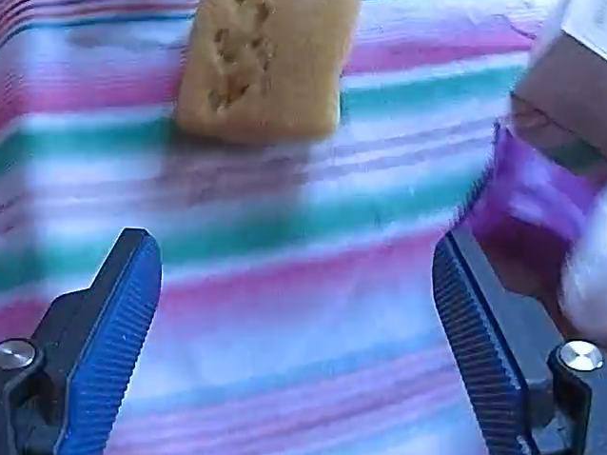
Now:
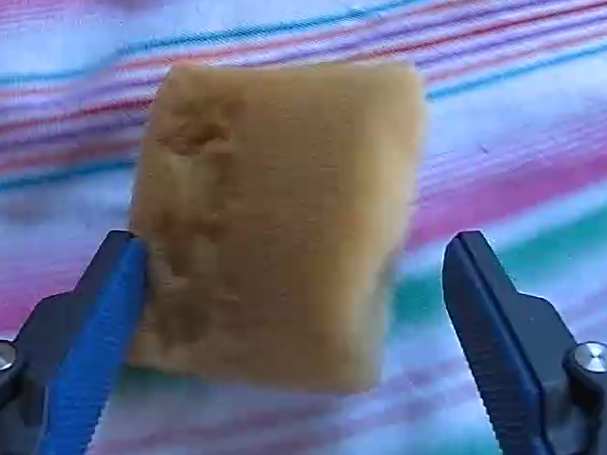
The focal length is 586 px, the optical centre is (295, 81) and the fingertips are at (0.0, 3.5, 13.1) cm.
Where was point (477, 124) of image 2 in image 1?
[376, 17]
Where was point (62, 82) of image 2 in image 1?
out of view
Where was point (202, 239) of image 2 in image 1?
[245, 46]
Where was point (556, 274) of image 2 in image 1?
[431, 109]
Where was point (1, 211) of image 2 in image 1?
[74, 39]
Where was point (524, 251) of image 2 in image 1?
[409, 90]
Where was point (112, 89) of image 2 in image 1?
out of view
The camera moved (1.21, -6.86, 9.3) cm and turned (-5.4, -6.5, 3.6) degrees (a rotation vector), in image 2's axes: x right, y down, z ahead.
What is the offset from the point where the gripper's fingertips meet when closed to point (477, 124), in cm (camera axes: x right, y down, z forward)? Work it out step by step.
Same point in image 1: (376, 17)
Lens distortion: small
Corrected for the turn = (376, 17) rotated by (5.4, 6.5, -3.6) degrees = (441, -49)
Parallax in y = -49 - 124 = -173 px
Pixels from centre = -49 - 81 = -130 px
Depth = (focal length * move down - pixels from centre * move ahead) / parallax = (586 * (-6.86) - (-130) * 9.3) / (-173) = (-4019.96 - (-1209)) / (-173) = -2810.96 / (-173) = 16.2 cm
Right of the camera: about 5.2 cm
Down from the camera: about 1.2 cm
Offset = (right, down, depth) - fingertips = (5.2, 1.2, 16.2) - (0.0, 3.5, 13.1) = (5.2, -2.3, 3.1) cm
If I closed now, would that point be between the fingertips? no
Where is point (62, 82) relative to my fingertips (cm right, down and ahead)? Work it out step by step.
Same point in image 1: out of view, so can't triangulate
Depth by eye: about 15.5 cm
Right of the camera: about -6.5 cm
Down from the camera: about 0.0 cm
Offset = (right, down, depth) - fingertips = (-6.5, 0.0, 15.5) - (0.0, 3.5, 13.1) = (-6.5, -3.5, 2.4) cm
If I closed now, would that point be between the fingertips? no
